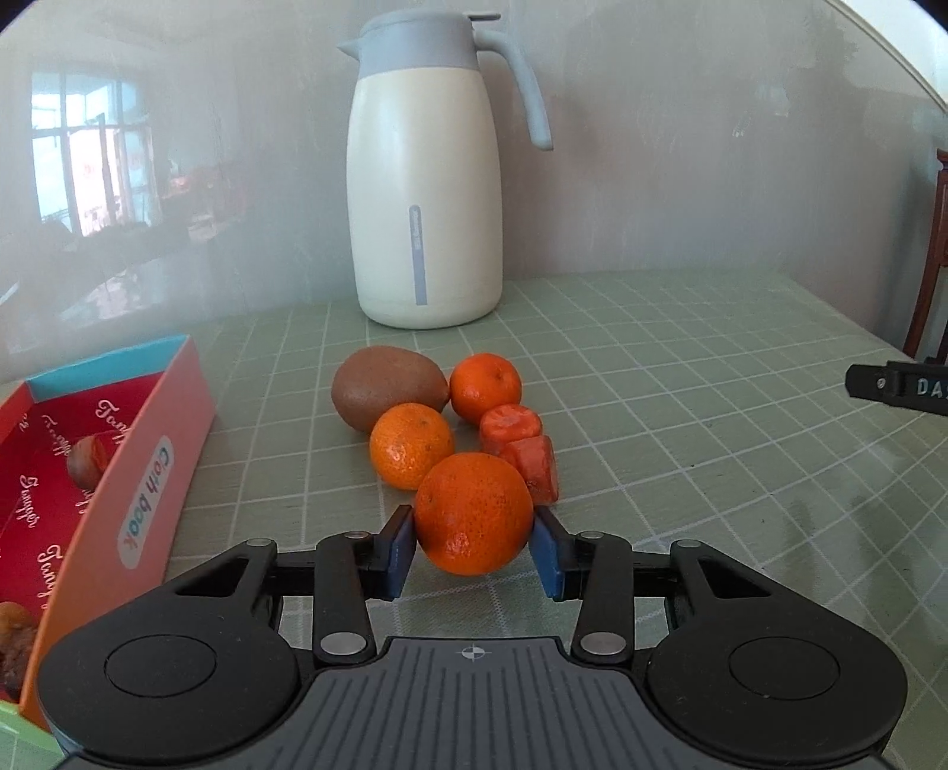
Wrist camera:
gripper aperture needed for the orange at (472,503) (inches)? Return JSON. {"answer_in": 1.4}
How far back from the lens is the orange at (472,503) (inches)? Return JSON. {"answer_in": 4.8}
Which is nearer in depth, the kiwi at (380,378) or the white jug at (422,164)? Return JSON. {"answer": "kiwi"}
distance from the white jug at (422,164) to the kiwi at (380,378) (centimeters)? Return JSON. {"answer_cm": 17.5}
